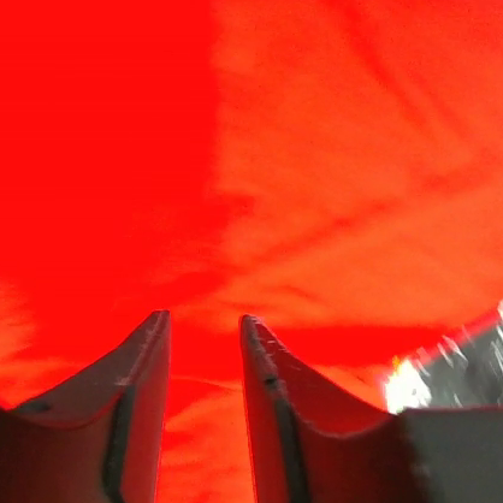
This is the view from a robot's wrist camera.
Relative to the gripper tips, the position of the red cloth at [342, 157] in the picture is higher.
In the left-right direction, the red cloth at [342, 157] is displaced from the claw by 7 cm right.
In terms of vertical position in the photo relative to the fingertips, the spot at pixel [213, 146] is further up.
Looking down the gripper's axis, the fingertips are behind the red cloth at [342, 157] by 13 cm.
